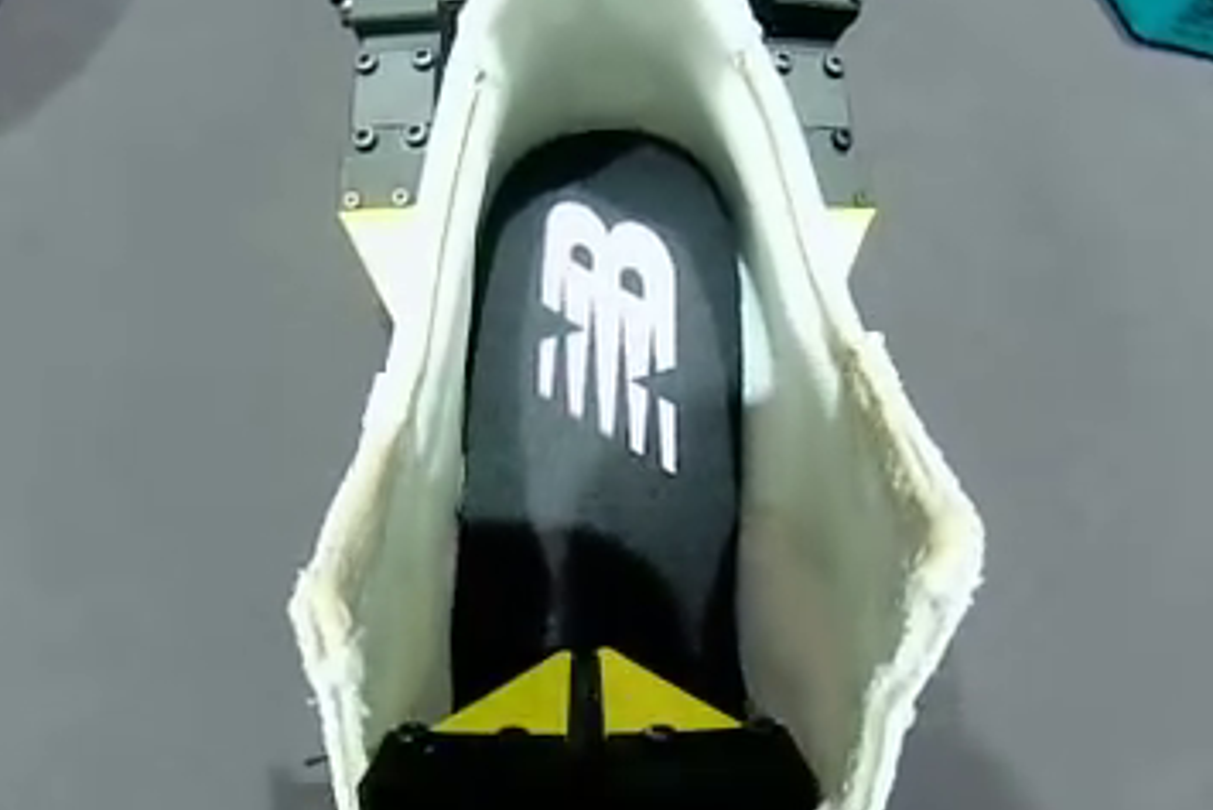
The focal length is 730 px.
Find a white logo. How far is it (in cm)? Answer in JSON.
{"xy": [606, 275], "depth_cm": 15.7}
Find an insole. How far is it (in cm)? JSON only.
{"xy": [606, 374], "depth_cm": 15.1}
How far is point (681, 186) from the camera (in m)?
0.161
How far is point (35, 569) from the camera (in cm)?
18.1
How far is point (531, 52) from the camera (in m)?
0.122
